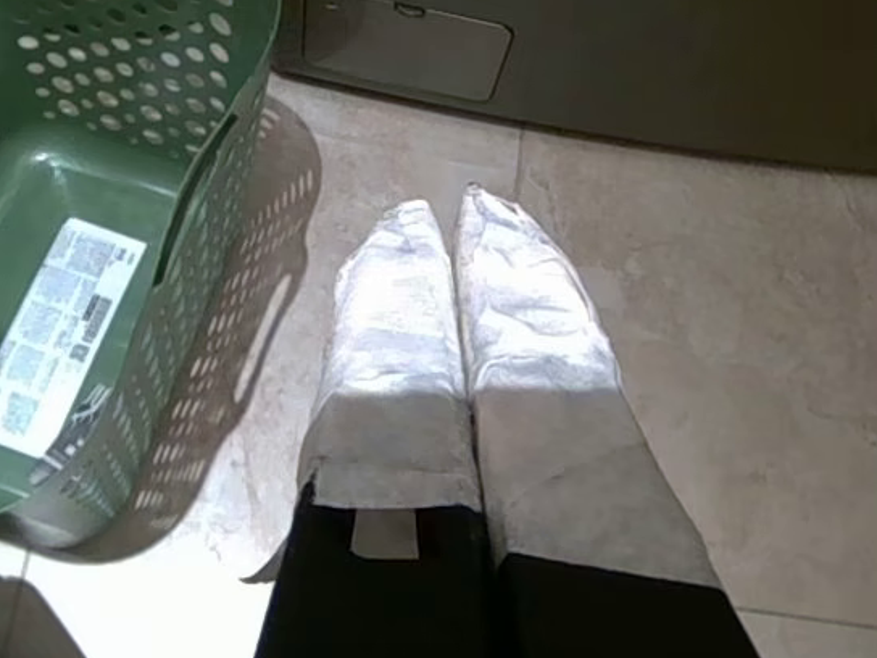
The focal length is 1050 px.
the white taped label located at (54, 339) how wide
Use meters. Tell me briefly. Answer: The physical width of the white taped label located at (54, 339) comes out to 0.070m.
